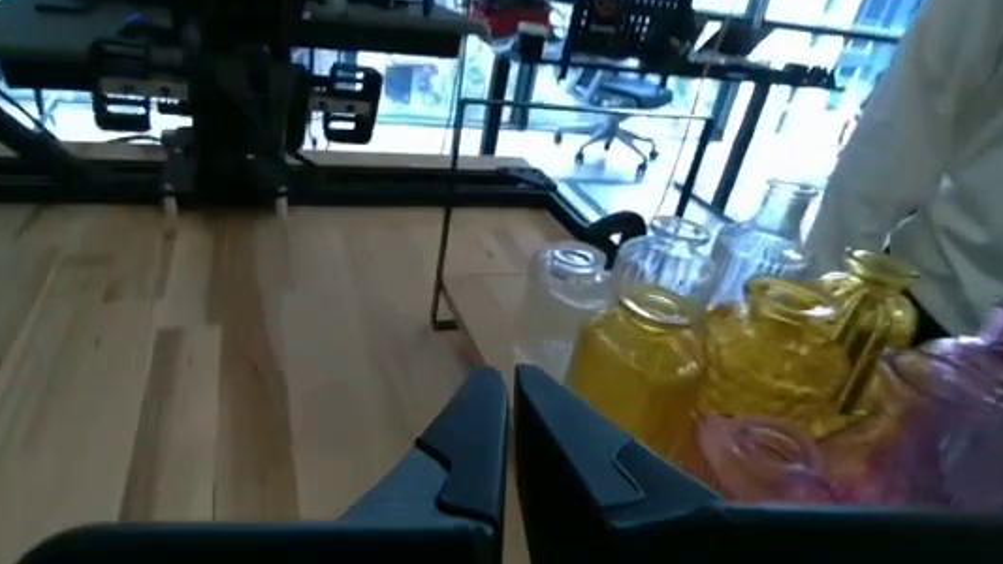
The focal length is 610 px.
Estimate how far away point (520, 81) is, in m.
3.107
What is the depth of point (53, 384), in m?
0.380
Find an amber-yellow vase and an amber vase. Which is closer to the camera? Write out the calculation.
Amber-yellow vase: at (866, 288), depth ≈ 31.7 cm
Amber vase: at (636, 354), depth ≈ 27.4 cm
Compare the depths: 27.4 < 31.7
Answer: amber vase
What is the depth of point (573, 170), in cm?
353.9
